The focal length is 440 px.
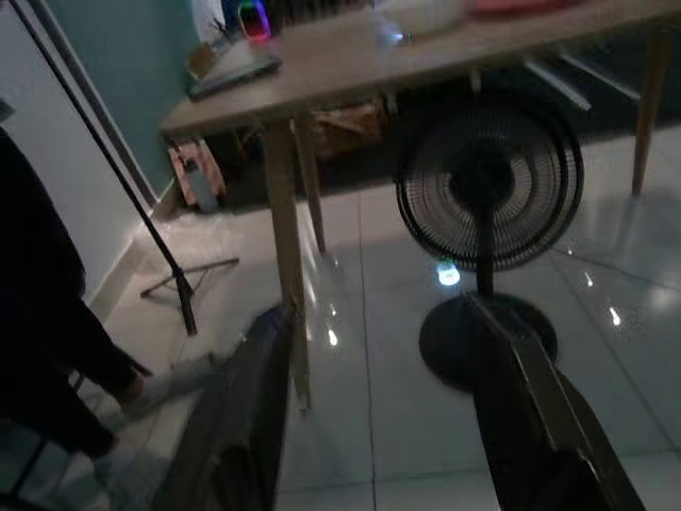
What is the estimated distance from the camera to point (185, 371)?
3.652ft

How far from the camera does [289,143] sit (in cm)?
73.2

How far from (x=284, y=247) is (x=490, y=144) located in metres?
0.409

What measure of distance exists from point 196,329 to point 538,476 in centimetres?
133.4

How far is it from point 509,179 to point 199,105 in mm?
528

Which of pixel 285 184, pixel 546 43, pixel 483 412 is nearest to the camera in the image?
pixel 483 412

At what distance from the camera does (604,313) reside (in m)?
1.042

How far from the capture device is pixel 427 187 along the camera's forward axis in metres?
0.802

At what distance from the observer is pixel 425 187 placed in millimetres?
802

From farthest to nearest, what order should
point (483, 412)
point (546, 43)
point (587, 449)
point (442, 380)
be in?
point (442, 380) > point (546, 43) > point (483, 412) > point (587, 449)

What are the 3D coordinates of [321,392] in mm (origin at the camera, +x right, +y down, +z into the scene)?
(-51, 321, 1041)

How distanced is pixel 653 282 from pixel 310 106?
3.240 ft

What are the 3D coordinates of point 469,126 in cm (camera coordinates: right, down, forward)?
(22.3, -23.0, 78.0)

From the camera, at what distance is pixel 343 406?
39.26 inches

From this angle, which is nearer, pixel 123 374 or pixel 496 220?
pixel 496 220

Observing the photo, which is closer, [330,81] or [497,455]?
[497,455]

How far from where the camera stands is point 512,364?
8.0 centimetres

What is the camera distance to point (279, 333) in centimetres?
9.6

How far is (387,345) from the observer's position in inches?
43.64

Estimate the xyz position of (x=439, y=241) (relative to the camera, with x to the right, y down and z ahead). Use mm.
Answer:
(173, -27, 794)

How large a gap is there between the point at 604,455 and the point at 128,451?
1.113 metres

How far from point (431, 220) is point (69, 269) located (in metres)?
0.716

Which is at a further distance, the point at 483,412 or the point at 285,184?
the point at 285,184
